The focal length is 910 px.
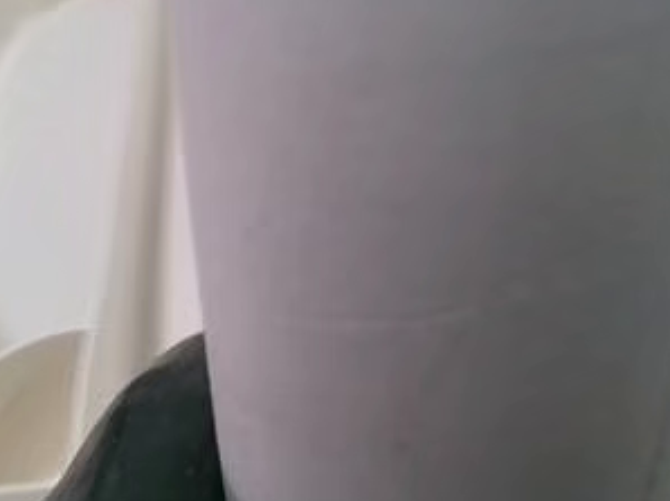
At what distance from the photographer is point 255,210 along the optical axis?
0.051 metres

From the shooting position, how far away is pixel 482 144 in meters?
0.047

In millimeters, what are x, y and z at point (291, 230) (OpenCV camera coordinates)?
(-2, -1, 50)

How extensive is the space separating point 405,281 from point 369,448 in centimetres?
1.1

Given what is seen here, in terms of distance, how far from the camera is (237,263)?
54 mm

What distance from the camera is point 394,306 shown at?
0.049 meters

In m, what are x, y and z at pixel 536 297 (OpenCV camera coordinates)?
(0.011, 0.003, 0.049)

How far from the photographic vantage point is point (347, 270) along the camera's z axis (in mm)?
50

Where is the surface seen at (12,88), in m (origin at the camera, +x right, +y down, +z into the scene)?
(-0.104, -0.052, 0.293)

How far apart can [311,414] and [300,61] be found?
20 mm

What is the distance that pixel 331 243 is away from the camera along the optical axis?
4.9cm

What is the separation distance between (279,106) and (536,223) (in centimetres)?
1.5

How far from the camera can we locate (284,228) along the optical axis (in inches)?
1.99

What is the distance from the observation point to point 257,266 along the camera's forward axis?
0.052 meters

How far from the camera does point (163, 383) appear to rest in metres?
0.070
